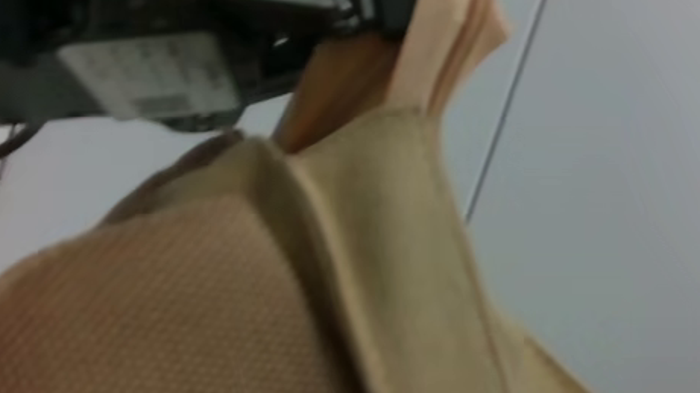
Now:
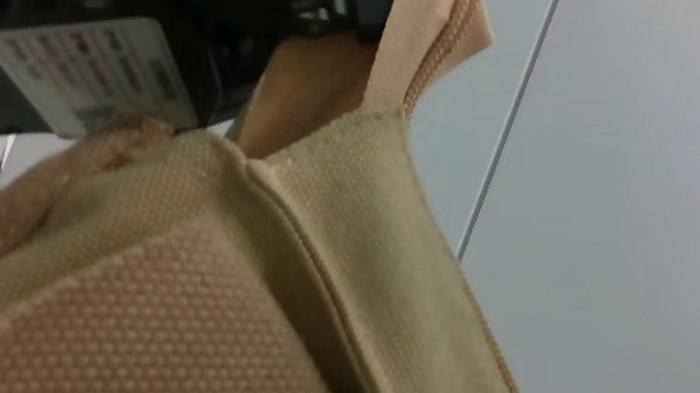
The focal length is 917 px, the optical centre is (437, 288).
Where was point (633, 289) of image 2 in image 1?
[640, 230]
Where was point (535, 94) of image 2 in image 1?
[544, 39]
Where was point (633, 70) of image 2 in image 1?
[641, 14]
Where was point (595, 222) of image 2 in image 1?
[603, 166]
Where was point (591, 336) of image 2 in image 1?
[599, 276]
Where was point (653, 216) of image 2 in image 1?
[659, 159]
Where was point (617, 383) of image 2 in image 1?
[624, 320]
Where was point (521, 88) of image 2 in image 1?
[530, 33]
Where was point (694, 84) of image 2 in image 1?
out of view
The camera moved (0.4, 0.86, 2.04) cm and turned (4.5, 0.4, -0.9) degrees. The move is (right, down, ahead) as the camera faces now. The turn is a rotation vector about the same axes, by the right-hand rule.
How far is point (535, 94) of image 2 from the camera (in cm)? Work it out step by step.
Match in image 1: (544, 39)
Lens distortion: small
Without the rotation = (544, 39) rotated by (-4.5, -0.4, 0.9) degrees = (539, 117)
Shift in y = 117 - 94 = 23 px
Pixels from centre = 117 - 288 = -171 px
Depth = (focal length · move down - pixels from centre · move ahead) / shift = (917 · 0.86 - (-171) · 2.04) / 23 = (788.62 - (-348.84)) / 23 = 1137.46 / 23 = 49.5 cm
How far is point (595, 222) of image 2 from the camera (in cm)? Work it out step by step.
Match in image 1: (603, 166)
Lens distortion: small
Without the rotation = (603, 166) rotated by (-4.5, -0.4, 0.9) degrees = (597, 241)
Shift in y = 241 - 222 = 19 px
Pixels from centre = 241 - 288 = -47 px
Depth = (focal length · move down - pixels from centre · move ahead) / shift = (917 · 0.86 - (-47) · 2.04) / 19 = (788.62 - (-95.88)) / 19 = 884.5 / 19 = 46.6 cm
